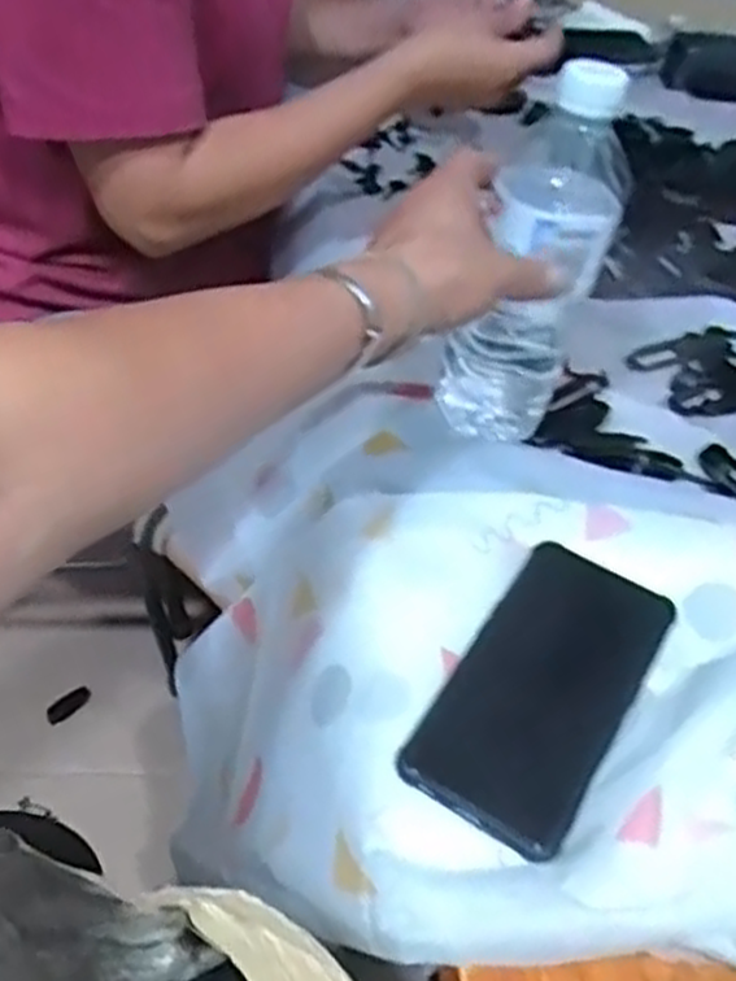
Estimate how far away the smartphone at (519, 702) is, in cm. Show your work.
Edge pixels: (598, 564), (468, 822)
Real span across the view ~ 13.5 cm
Span in pixels = sqrt((598 - 468)**2 + (822 - 564)**2) = 289 px
Focal length ~ 980 px
Distance = focal length * real span / span in pixels = 980 * 13.5 / 289 = 45.8 cm
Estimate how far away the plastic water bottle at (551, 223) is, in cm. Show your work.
Edge pixels: (604, 62), (478, 437)
Real span across the view ~ 21.8 cm
Span in pixels = sqrt((604 - 478)**2 + (437 - 62)**2) = 396 px
Distance = focal length * real span / span in pixels = 980 * 21.8 / 396 = 53.9 cm
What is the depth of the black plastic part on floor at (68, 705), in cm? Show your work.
Edge pixels: (47, 720), (89, 689)
Real span across the view ~ 6.0 cm
Span in pixels = sqrt((89 - 47)**2 + (720 - 689)**2) = 52 px
Distance = focal length * real span / span in pixels = 980 * 6.0 / 52 = 113.1 cm
